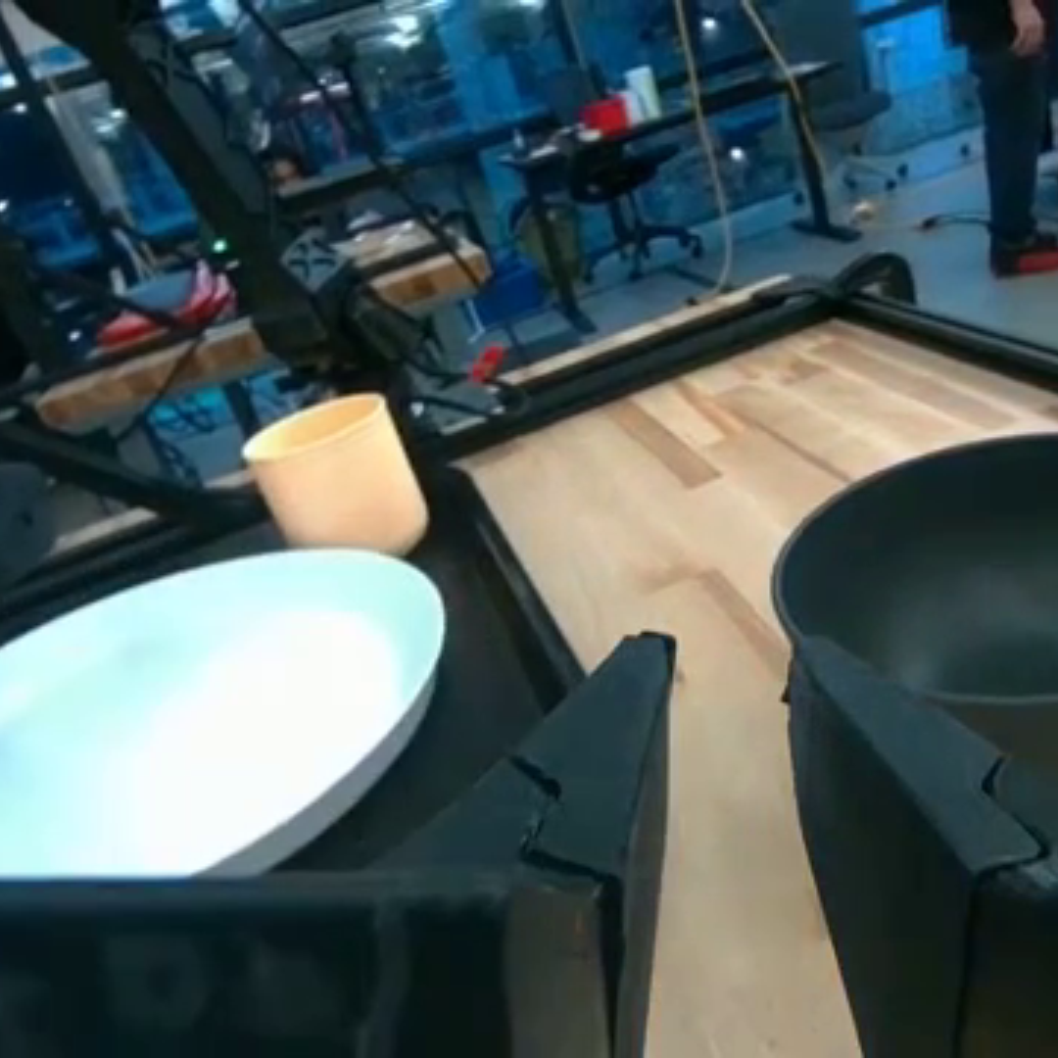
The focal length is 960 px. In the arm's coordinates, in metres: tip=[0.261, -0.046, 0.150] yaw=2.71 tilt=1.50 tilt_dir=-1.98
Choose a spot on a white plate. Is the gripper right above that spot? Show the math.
White plate: at (201, 715)
Spot straight below the gripper: below the picture
Offset right in the picture: about -0.298 m
Offset up in the picture: about 0.304 m
Picture right, in the arm's axes = (cos(yaw), sin(yaw)) = (cos(2.71), sin(2.71)) = (-0.908, 0.418)
Picture up, in the arm's axes = (-sin(yaw), cos(yaw)) = (-0.418, -0.908)
Move = offset right * picture right + offset up * picture up = -0.298 * (-0.908, 0.418) + 0.304 * (-0.418, -0.908) = (0.144, -0.401) m
Target = tip + move = (0.261, -0.046) + (0.144, -0.401) = (0.405, -0.447) m
Length of the move = sqrt(0.144^2 + (-0.401)^2) = 0.426 m
Lined up (within 0.02 m)? 0.426 >= 0.02, so no
